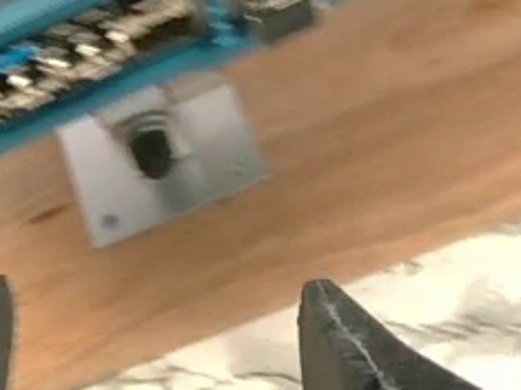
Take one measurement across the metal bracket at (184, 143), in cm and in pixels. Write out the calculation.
Physical size ≈ 10.0 cm
Edge pixels: (76, 188), (244, 119)
Apparent size = √((244 − 76)² + (188 − 119)²) = 182 px
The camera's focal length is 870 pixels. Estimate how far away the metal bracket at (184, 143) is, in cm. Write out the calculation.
Distance from the camera = focal length × physical size ÷ apparent size = 870 × 10.0 ÷ 182 = 47.8 cm
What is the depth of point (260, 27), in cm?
17.4
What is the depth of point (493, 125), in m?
0.44
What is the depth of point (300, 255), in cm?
44.0
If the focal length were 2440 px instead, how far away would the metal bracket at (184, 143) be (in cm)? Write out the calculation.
Distance from the camera = focal length × physical size ÷ apparent size = 2440 × 10.0 ÷ 182 = 134.1 cm
